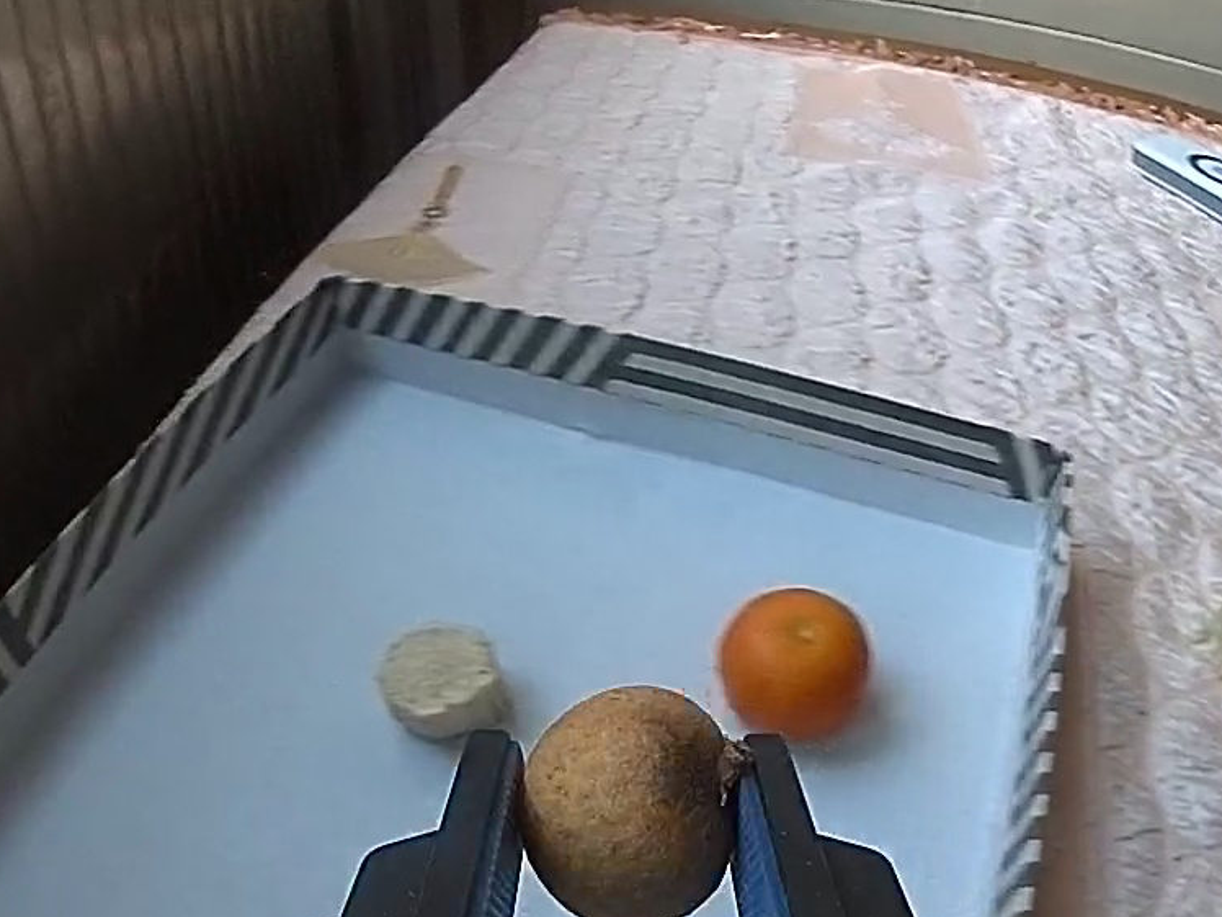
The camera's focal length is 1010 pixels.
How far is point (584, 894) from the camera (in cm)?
10.6
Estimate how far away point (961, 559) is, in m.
0.27
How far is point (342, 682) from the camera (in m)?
0.23
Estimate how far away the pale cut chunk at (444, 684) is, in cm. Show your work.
Physical span ≈ 2.7 cm
Endpoints: (384, 704), (499, 666)
Span in pixels = √((499 − 384)² + (704 − 666)²) = 121 px
Depth = focal length × physical span / span in pixels = 1010 × 2.7 / 121 = 22.5 cm
